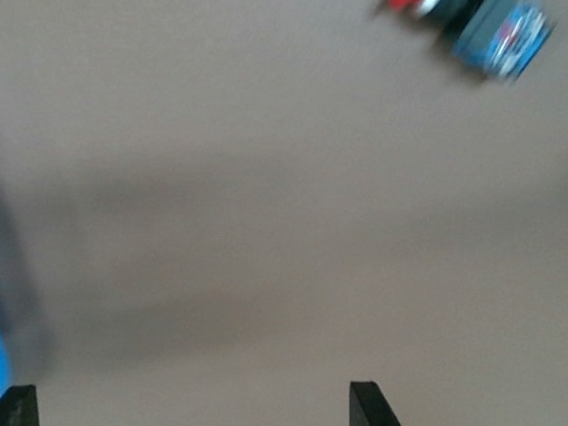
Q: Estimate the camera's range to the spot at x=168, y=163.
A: Close to 30.8cm.
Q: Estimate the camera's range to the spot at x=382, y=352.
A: Close to 35.3cm.
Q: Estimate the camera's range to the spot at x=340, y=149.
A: Close to 31.5cm.
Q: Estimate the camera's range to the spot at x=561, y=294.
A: Close to 35.3cm.
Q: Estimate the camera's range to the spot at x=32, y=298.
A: Close to 32.1cm.
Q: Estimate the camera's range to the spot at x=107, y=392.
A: Close to 34.3cm.
